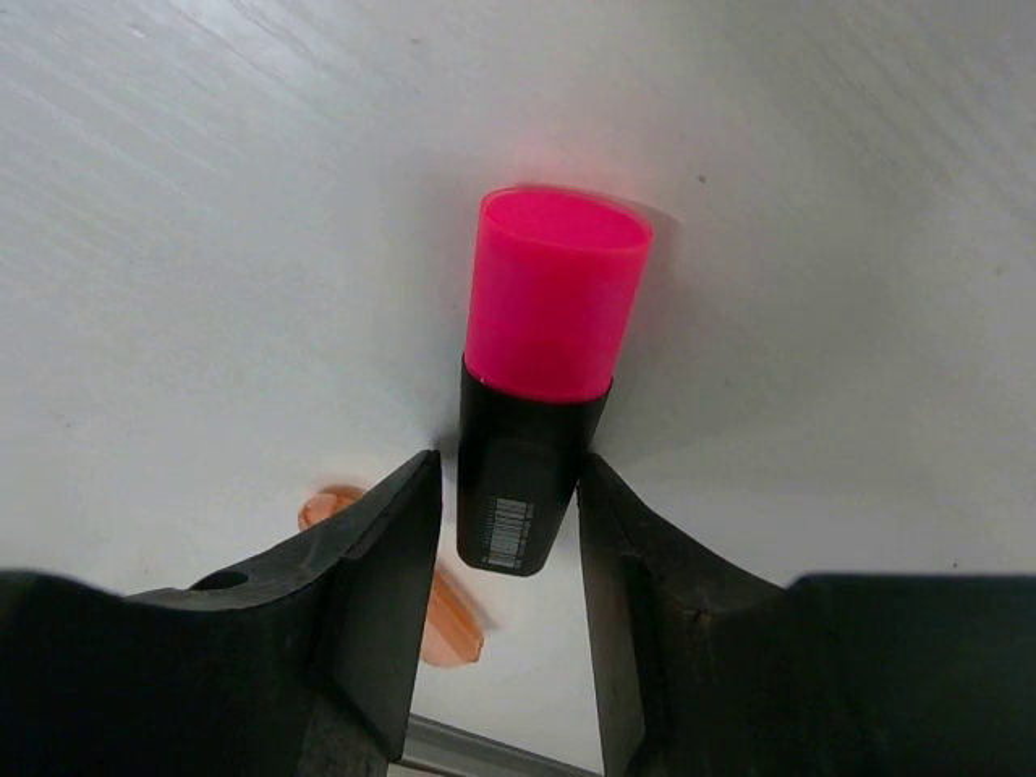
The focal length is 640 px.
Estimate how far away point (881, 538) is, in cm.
15.6
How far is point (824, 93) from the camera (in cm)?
8.5
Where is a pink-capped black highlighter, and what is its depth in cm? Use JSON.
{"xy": [559, 251], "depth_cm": 9.1}
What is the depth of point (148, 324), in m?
0.13
